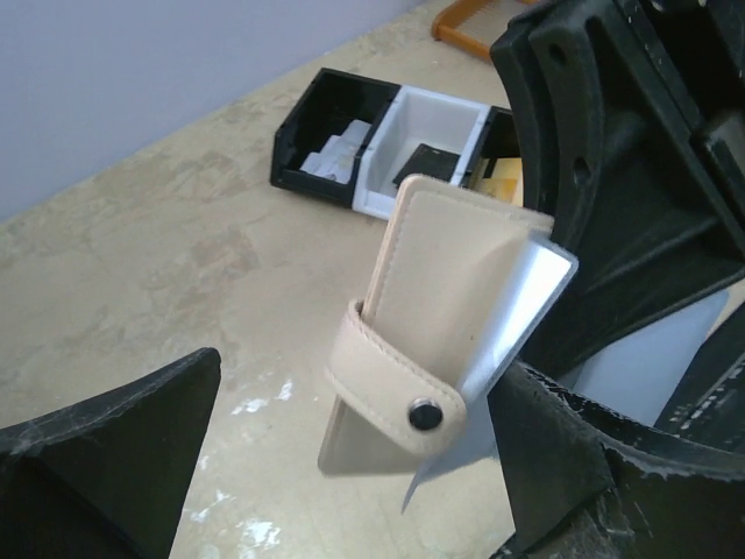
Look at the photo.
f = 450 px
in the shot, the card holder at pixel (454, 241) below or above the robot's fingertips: above
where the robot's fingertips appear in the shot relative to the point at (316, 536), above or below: above
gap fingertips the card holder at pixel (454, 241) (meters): 0.05
